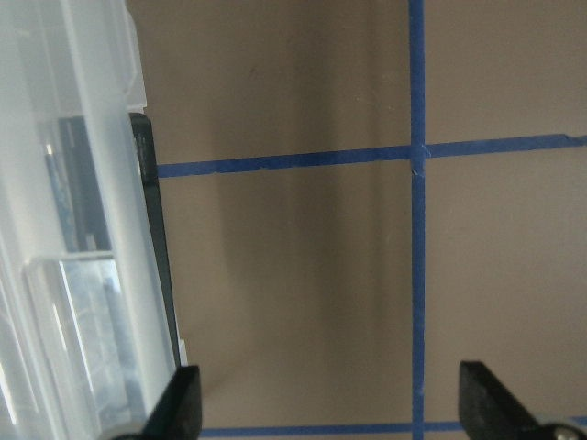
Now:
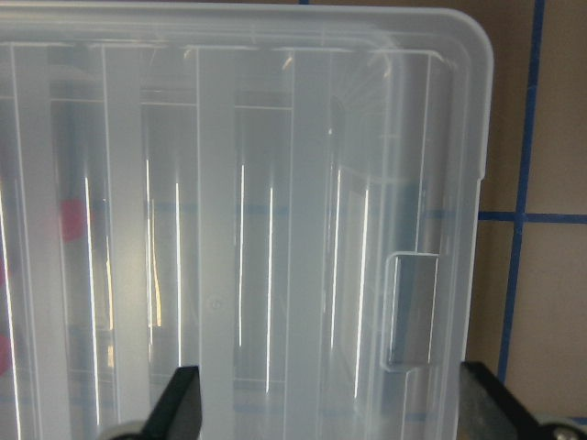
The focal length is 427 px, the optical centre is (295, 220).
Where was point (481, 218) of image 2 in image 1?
[359, 160]
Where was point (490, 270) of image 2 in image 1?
[383, 233]
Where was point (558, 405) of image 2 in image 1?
hidden
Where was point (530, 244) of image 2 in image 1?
[438, 190]
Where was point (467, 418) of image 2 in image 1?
on the gripper
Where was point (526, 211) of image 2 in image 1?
[427, 141]
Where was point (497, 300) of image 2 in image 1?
[399, 273]
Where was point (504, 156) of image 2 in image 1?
[384, 60]
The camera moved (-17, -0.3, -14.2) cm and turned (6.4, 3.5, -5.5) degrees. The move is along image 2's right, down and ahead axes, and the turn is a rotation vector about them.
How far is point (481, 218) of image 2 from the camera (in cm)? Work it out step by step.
In image 1: (359, 160)
Lens distortion: small
With the camera's turn undone = (359, 160) rotated by (-6.4, -3.5, 5.5) degrees = (335, 213)
Parallax in x = 335 − 481 = -146 px
Pixels from centre = 335 − 295 = 40 px
Depth = (focal length × move right − pixels from centre × move ahead) / parallax = (427 × (-17) − 40 × (-14.2)) / (-146) = (-7259 − (-568)) / (-146) = -6691 / (-146) = 45.8 cm
